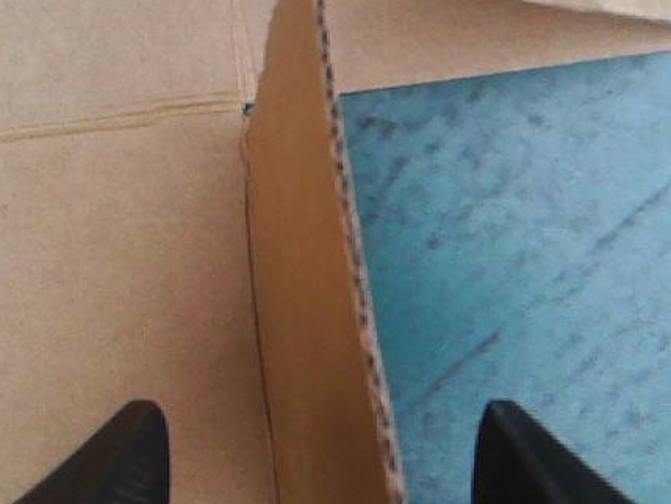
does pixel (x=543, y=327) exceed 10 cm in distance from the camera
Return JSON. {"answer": true}
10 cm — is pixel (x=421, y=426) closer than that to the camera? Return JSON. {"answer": false}
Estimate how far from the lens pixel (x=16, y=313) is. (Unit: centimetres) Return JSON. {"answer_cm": 17.9}
